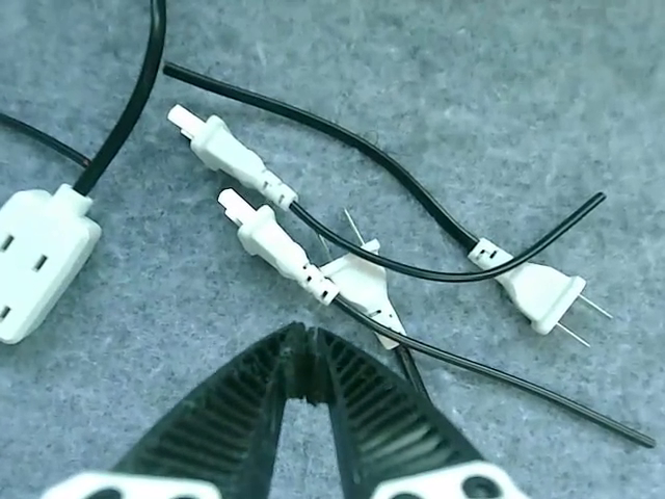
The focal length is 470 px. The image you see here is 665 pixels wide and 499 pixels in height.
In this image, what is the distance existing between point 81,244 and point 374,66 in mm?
124

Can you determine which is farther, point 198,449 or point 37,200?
point 37,200

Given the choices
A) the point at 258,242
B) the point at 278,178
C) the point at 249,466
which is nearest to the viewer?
the point at 249,466

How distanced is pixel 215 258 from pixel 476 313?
0.100 metres

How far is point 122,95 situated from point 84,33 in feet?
0.093

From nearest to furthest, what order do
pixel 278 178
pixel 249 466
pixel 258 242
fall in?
pixel 249 466
pixel 258 242
pixel 278 178

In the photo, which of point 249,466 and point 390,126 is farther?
point 390,126

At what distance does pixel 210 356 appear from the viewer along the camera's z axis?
0.581 feet

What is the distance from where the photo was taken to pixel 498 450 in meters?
0.174

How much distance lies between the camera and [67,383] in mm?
178

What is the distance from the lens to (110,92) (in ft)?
0.589

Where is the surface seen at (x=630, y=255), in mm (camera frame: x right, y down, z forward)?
(105, 2, 174)

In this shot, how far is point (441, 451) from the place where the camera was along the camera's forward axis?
0.277ft

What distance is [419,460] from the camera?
82 millimetres

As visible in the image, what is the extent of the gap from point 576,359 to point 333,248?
99mm

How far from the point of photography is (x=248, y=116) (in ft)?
0.585

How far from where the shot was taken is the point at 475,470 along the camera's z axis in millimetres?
78

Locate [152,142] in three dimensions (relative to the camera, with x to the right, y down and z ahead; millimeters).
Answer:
(-73, -41, 179)

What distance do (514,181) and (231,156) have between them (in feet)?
0.340

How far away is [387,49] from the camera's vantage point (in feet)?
0.583

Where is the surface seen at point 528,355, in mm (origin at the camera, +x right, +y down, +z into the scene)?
(68, 39, 175)

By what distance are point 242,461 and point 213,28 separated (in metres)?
0.159

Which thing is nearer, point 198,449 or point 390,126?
point 198,449
